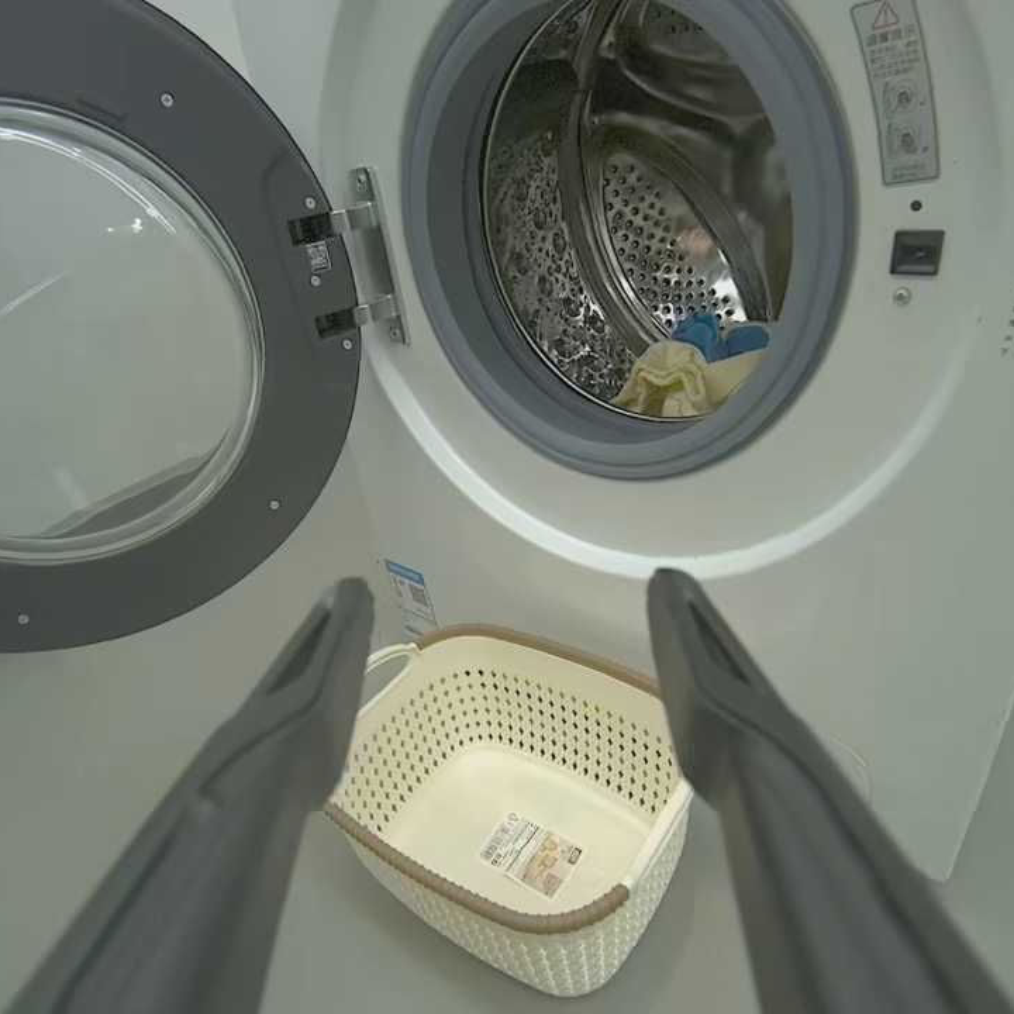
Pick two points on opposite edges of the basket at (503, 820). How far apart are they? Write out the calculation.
True size ~ 23.8 cm
Opposite edges: (461, 949), (561, 647)
Size in the image = sqrt((561 - 461)**2 + (949 - 647)**2) = 318 px
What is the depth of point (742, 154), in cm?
66.9
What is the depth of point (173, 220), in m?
0.436
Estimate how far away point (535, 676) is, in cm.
62.4
